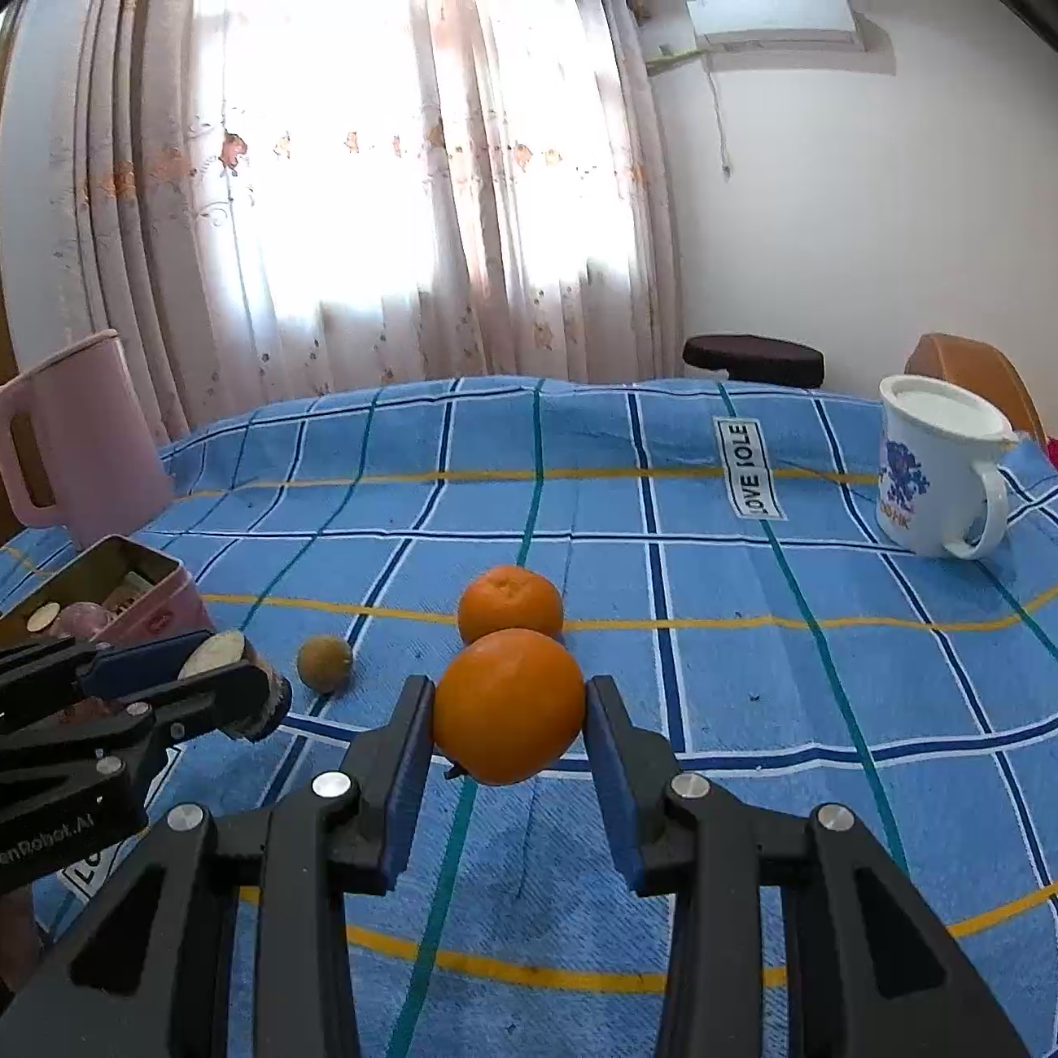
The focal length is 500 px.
I'm wondering whether the orange @ (510, 696) is less wide than 0.07 m. True or false?
True
Can you tell me whether the dark stool or the pink jug is closer to the camera?
The pink jug
